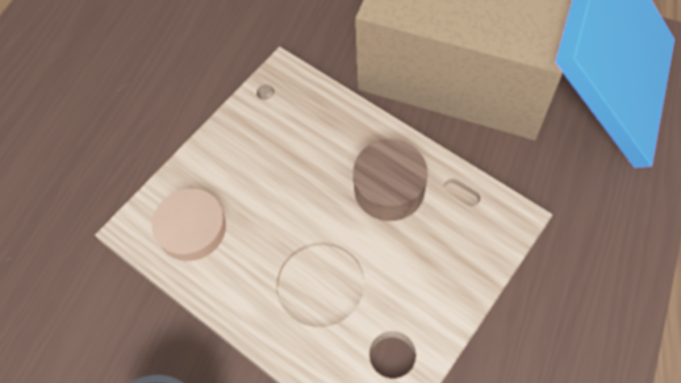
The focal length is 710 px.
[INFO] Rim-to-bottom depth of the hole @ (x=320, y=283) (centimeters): 0.4
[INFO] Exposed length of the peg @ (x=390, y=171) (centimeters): 1.7
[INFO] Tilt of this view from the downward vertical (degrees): 26
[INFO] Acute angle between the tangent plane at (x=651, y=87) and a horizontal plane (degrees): 50
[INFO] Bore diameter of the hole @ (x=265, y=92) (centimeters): 0.9
